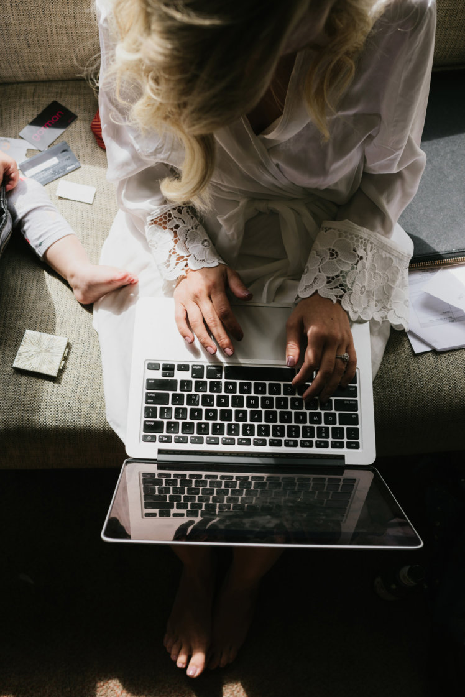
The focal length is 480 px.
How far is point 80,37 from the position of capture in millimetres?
1223

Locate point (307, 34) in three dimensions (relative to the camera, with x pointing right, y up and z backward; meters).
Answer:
(0.08, 0.36, -0.54)

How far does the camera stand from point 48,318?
1040mm

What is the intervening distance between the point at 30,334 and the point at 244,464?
54cm

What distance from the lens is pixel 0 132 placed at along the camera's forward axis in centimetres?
125

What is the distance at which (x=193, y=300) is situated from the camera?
900mm

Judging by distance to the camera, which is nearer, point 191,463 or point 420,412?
point 191,463

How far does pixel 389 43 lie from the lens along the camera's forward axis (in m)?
0.69

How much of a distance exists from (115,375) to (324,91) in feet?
2.05

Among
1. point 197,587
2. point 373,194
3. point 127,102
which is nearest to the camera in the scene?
point 127,102

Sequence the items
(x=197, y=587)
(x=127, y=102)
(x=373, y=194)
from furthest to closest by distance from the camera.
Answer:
1. (x=197, y=587)
2. (x=373, y=194)
3. (x=127, y=102)

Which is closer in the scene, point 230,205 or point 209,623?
point 230,205

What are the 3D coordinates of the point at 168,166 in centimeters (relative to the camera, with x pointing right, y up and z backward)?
(-13, 36, -94)

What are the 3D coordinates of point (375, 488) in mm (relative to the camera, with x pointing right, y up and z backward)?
(234, -230, -784)

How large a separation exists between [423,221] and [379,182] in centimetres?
32

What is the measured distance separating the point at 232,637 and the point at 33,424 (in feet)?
2.23

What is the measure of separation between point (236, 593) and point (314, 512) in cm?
51

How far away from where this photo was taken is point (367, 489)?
2.57 ft

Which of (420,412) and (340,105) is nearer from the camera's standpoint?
(340,105)

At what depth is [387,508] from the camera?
29.6 inches

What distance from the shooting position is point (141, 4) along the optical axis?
501 millimetres

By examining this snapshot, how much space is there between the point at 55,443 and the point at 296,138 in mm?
750

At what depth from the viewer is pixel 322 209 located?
962 millimetres
